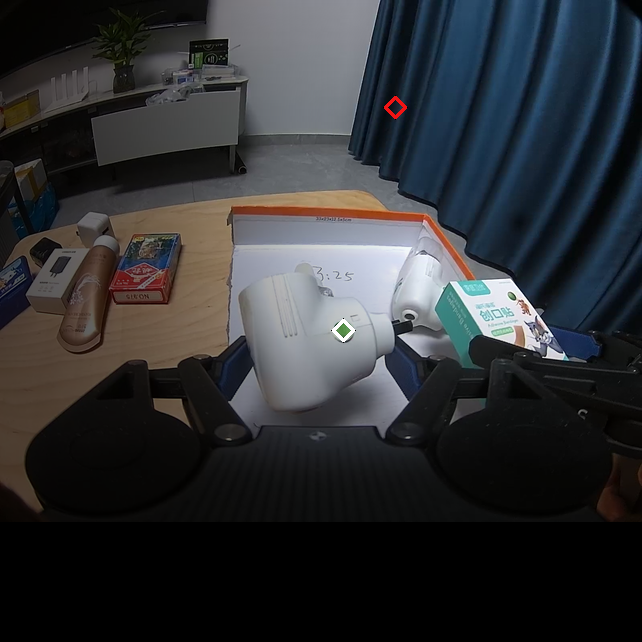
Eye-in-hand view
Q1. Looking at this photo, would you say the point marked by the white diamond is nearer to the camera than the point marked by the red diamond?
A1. Yes

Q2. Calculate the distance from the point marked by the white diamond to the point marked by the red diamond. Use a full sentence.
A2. The point marked by the red diamond lies at a distance from the point marked by the white diamond of about 155.4 cm.

